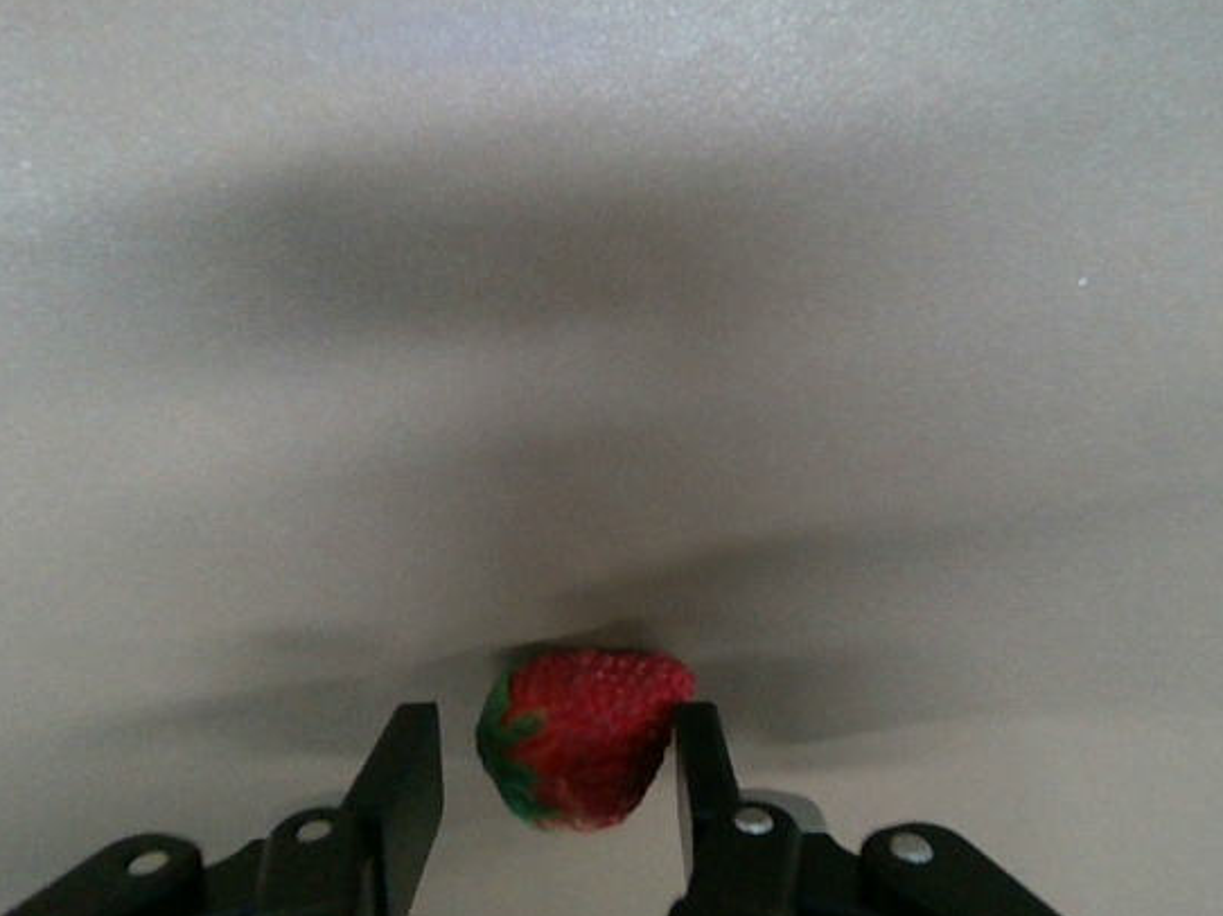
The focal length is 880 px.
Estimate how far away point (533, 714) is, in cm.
14.2
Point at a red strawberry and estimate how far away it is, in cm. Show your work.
Pixel: (576, 725)
Edges: (532, 823), (609, 652)
Size in pixels = sqrt((609 - 532)**2 + (823 - 652)**2) = 188 px
Physical size ~ 3.0 cm
Depth = focal length * physical size / size in pixels = 880 * 3.0 / 188 = 14.0 cm
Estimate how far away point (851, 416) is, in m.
0.143
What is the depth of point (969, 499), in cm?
14.7
